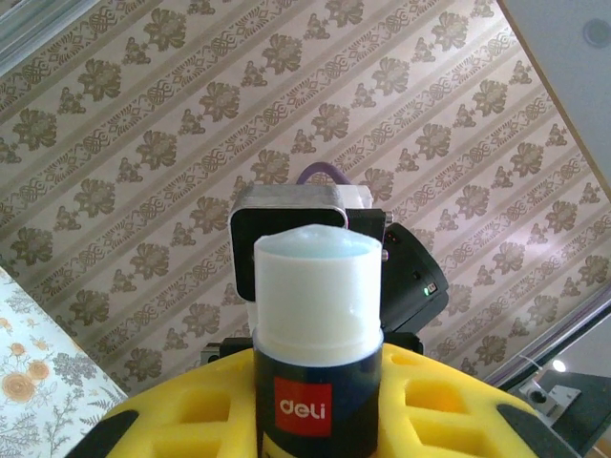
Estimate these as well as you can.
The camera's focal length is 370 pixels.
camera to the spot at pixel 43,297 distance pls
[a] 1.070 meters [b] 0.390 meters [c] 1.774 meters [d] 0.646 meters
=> d
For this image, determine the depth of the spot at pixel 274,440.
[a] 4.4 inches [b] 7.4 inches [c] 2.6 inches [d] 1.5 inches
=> c
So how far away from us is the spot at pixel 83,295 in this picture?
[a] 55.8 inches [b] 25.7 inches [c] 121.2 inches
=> b
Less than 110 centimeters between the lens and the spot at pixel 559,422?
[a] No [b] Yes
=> b
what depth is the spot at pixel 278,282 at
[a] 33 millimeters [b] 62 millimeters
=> b
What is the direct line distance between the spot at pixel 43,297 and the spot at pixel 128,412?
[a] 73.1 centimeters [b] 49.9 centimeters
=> a
